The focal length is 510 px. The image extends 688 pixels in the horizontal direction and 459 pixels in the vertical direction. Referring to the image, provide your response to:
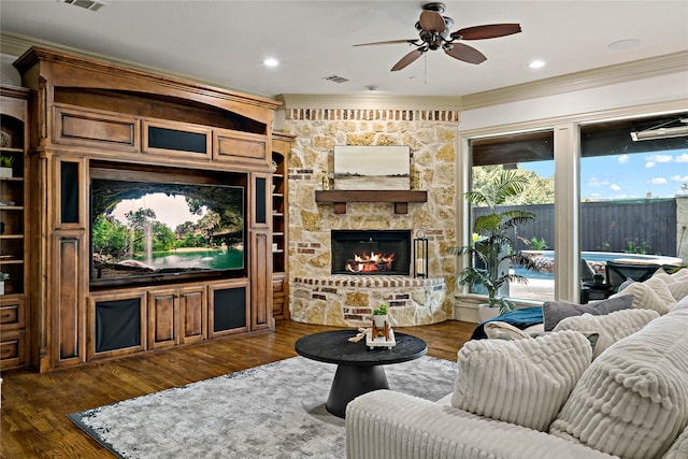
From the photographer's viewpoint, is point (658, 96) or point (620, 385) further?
point (658, 96)

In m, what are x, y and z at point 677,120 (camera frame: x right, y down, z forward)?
(3.25, -1.06, 4.94)

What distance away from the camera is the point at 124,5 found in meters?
3.71

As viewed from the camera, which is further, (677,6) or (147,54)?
(147,54)

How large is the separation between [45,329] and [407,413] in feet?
12.2

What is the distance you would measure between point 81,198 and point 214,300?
161 centimetres

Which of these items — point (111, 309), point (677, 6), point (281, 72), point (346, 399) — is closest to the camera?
point (346, 399)

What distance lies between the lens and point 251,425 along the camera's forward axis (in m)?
2.99

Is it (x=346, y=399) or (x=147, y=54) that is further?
(x=147, y=54)

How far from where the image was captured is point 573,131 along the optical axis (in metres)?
5.48

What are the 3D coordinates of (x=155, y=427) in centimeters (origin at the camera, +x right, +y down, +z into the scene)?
(-110, 115, 296)

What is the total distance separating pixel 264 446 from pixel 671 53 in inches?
194

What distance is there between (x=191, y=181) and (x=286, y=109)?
1.65 m

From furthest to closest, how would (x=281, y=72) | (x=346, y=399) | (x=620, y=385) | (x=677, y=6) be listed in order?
(x=281, y=72), (x=677, y=6), (x=346, y=399), (x=620, y=385)

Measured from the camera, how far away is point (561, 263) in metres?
5.56

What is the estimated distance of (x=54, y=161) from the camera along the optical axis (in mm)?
4156

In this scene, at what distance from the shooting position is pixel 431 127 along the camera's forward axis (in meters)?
6.40

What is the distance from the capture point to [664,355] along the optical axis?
49.1 inches

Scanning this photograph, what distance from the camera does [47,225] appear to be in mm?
4129

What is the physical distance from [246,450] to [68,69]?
11.3ft

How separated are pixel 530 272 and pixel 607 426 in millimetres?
4981

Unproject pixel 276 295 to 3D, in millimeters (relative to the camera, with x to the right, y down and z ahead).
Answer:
(-829, 809, 6270)

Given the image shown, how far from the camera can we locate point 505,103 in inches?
236
